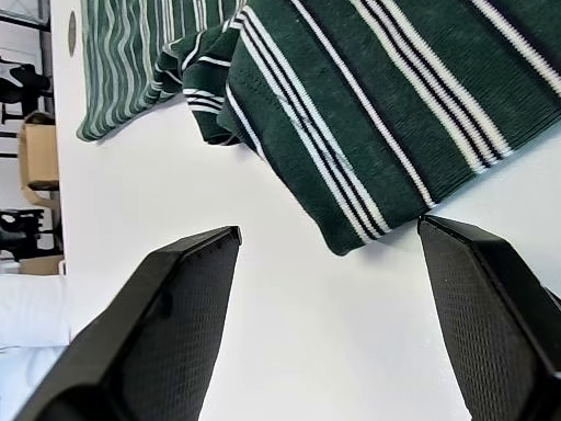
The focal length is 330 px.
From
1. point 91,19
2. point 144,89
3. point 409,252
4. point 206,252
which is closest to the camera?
point 206,252

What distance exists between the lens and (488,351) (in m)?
0.058

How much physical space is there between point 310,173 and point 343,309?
2.30 inches

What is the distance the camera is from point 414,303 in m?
0.112

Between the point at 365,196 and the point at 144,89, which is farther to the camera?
the point at 144,89

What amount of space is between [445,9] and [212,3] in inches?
5.71

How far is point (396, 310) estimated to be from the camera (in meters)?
0.117

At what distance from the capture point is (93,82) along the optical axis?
38.6cm

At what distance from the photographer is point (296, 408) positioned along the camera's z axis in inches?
6.30

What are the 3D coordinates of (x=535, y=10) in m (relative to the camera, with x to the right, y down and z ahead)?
(0.065, -0.051, 0.080)

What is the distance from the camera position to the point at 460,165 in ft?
0.313

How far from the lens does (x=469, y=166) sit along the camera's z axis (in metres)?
0.094

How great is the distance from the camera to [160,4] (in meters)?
0.250

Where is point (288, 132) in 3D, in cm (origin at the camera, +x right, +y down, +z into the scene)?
(0.3, -3.1, 13.0)

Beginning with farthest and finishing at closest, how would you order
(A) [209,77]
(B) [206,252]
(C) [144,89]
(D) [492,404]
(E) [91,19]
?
1. (E) [91,19]
2. (C) [144,89]
3. (A) [209,77]
4. (B) [206,252]
5. (D) [492,404]

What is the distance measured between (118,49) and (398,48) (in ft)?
0.992

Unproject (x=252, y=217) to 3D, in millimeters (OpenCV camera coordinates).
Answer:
(-15, 4, 181)

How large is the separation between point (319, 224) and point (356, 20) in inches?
2.83

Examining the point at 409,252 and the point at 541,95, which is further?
the point at 409,252

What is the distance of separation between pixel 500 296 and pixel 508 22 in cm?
7.5

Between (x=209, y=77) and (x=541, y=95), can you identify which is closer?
(x=541, y=95)

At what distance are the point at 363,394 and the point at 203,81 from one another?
15.7 cm

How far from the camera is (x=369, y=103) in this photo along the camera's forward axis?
11.1cm
